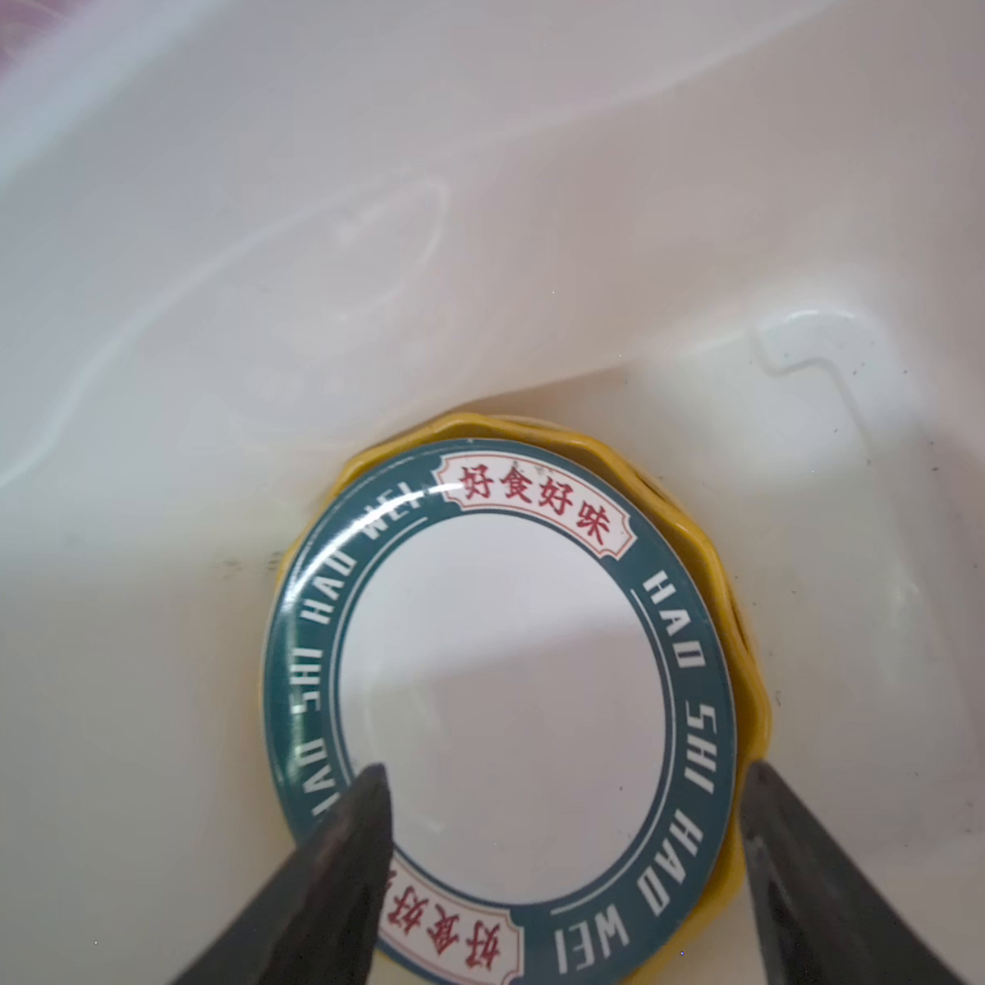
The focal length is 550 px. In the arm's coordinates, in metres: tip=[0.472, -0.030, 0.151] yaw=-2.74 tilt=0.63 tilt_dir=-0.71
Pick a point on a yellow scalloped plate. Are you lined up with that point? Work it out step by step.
Yellow scalloped plate: pixel (751, 682)
Where the gripper would land if lowered straight down: (646, 665)
Error right in the image ≈ 0.033 m
Error up in the image ≈ -0.003 m
Image right, in the arm's axes = (cos(yaw), sin(yaw)) = (cos(-2.74), sin(-2.74)) = (-0.920, -0.391)
Image up, in the arm's axes = (-sin(yaw), cos(yaw)) = (0.391, -0.920)
Move = error right · image right + error up · image up = 0.033 · (-0.920, -0.391) + (-0.003) · (0.391, -0.920) = (-0.032, -0.010) m
Goal = tip + move = (0.472, -0.030) + (-0.032, -0.010) = (0.440, -0.040) m
Distance to move = √((-0.032)² + (-0.010)²) = 0.034 m
Lined up (within 0.02 m)? 0.034 ≥ 0.02, so no
